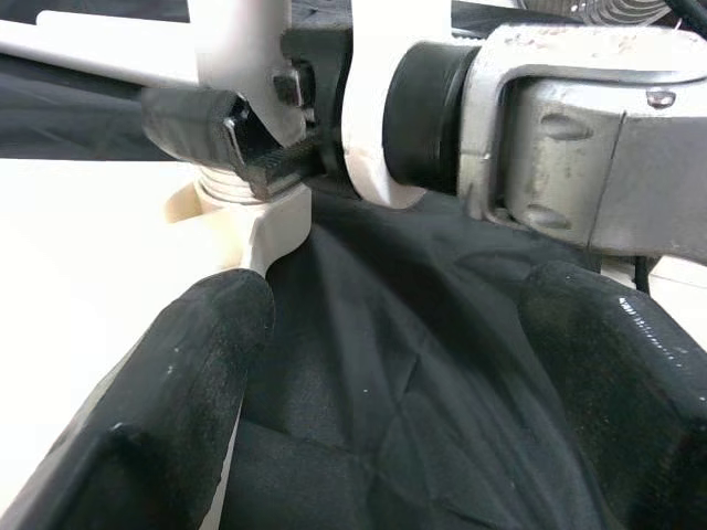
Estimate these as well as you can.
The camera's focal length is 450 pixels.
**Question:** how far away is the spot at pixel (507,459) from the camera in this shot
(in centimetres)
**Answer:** 17.2 centimetres.

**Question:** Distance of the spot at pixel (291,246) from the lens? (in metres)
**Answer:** 0.226 metres.

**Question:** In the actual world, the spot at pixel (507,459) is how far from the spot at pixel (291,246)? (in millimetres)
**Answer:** 135 millimetres.

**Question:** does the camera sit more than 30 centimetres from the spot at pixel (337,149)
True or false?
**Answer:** False.

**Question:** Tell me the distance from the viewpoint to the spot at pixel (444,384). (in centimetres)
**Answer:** 19.2 centimetres.

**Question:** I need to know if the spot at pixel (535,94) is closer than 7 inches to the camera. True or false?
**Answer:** True.

